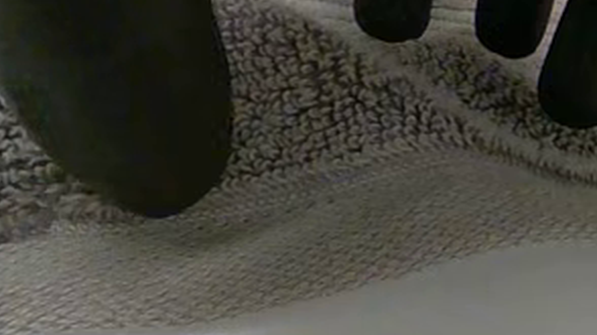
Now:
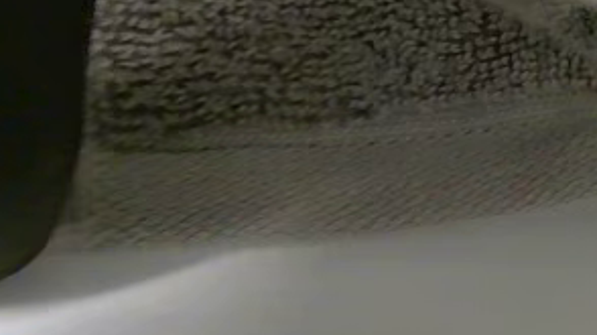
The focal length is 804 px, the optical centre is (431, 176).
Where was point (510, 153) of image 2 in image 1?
[362, 219]
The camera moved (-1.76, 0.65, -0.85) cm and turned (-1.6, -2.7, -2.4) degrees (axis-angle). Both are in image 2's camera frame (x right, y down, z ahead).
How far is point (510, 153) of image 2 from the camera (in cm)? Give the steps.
In image 1: (362, 219)
Lens distortion: small
Without the rotation = (362, 219) rotated by (1.6, 2.7, 2.4) degrees = (399, 194)
Parallax in x = 399 − 510 = -111 px
Pixels from centre = 399 − 431 = -32 px
Depth = (focal length × move right − pixels from centre × move ahead) / parallax = (804 × (-1.76) − (-32) × (-0.85)) / (-111) = (-1415.04 − 27.2) / (-111) = -1442.24 / (-111) = 13.0 cm
